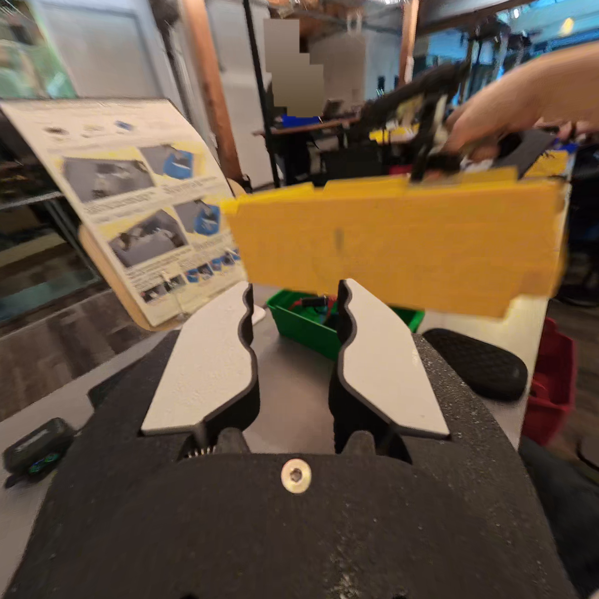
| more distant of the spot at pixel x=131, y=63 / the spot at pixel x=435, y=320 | The spot at pixel x=131, y=63 |
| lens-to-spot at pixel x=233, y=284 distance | 22.6 inches |
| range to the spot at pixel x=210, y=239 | 21.5 inches |
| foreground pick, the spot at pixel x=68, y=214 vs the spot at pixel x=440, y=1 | The spot at pixel x=68, y=214 |
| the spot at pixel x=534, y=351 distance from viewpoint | 19.8 inches |
